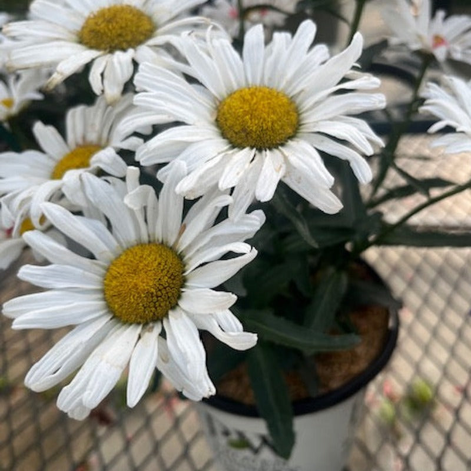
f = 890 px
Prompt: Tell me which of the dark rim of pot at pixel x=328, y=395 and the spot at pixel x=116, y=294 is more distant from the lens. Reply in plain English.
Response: Of the pair the dark rim of pot at pixel x=328, y=395 and the spot at pixel x=116, y=294, the one farther out is the dark rim of pot at pixel x=328, y=395.

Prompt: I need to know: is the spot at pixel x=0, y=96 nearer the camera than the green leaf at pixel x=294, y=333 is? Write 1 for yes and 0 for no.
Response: 0

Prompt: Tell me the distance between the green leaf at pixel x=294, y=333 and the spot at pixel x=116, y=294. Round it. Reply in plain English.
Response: The green leaf at pixel x=294, y=333 and the spot at pixel x=116, y=294 are 4 inches apart.

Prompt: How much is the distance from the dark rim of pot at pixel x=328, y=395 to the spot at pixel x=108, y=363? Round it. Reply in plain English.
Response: In the real scene, the dark rim of pot at pixel x=328, y=395 and the spot at pixel x=108, y=363 are separated by 7 inches, point to point.

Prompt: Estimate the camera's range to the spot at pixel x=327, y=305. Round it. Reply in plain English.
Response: The spot at pixel x=327, y=305 has a depth from the camera of 22 inches.

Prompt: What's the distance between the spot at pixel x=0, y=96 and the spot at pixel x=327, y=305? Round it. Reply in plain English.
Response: The real-world distance between the spot at pixel x=0, y=96 and the spot at pixel x=327, y=305 is approximately 10 inches.

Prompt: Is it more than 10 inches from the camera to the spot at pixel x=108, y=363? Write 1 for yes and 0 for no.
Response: 1

